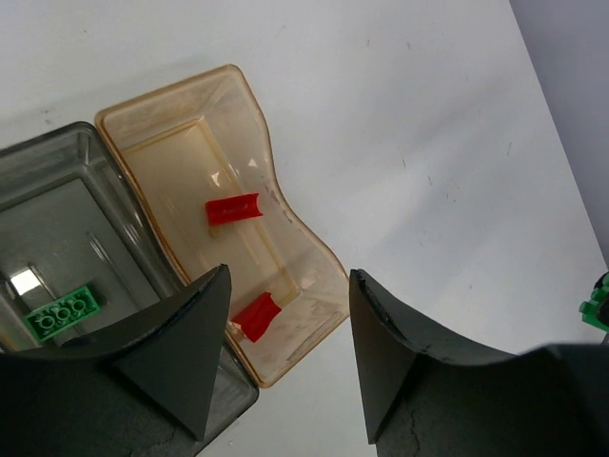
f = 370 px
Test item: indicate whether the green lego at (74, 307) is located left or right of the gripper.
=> left
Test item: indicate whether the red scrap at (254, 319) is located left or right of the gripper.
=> left
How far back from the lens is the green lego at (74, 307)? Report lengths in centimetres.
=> around 20.2 centimeters
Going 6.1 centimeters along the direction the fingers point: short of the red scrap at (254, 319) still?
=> no
